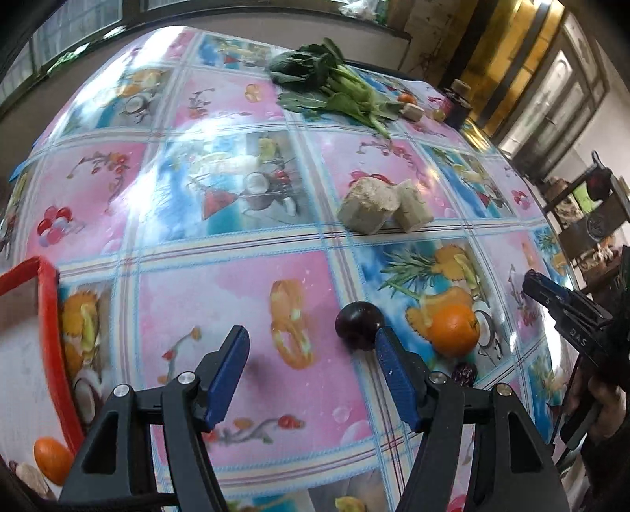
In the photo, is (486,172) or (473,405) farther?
(486,172)

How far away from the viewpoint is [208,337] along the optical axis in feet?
0.413

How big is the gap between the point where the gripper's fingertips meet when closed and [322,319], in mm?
14

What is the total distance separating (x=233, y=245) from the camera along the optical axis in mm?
155

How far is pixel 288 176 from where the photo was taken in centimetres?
19.2

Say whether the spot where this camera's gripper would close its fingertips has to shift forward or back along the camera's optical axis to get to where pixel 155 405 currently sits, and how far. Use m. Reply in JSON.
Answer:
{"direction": "back", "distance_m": 0.071}

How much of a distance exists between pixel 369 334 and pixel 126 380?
0.148 metres

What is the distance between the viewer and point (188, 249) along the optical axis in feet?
0.483

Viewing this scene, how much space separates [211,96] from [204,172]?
14.4 cm

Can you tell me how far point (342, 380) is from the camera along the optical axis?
129 mm

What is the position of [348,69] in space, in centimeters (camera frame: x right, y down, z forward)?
(5.4, -29.5, 27.4)

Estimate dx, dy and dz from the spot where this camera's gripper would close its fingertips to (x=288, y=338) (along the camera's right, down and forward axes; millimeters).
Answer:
(-14, 7, 4)

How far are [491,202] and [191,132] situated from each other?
366 mm

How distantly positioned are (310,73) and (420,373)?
1.184 feet

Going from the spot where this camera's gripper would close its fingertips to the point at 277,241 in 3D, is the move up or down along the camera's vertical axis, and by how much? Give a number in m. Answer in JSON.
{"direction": "up", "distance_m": 0.051}

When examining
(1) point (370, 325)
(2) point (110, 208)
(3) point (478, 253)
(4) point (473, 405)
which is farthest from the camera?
(3) point (478, 253)

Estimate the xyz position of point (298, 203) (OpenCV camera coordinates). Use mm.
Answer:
(-11, -48, 180)

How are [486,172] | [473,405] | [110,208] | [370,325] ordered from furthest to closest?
1. [486,172]
2. [110,208]
3. [370,325]
4. [473,405]

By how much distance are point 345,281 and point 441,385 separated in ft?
0.323

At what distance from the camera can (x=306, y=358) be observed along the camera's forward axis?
13.1cm

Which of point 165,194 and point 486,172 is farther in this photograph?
point 486,172

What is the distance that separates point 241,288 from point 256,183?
0.089m

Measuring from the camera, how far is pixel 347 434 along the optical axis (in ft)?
0.373

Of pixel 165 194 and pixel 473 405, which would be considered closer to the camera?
pixel 473 405

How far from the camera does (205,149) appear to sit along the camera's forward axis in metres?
0.193

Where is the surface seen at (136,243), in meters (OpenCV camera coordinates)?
(-0.127, -0.016, 0.141)

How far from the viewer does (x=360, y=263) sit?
166mm
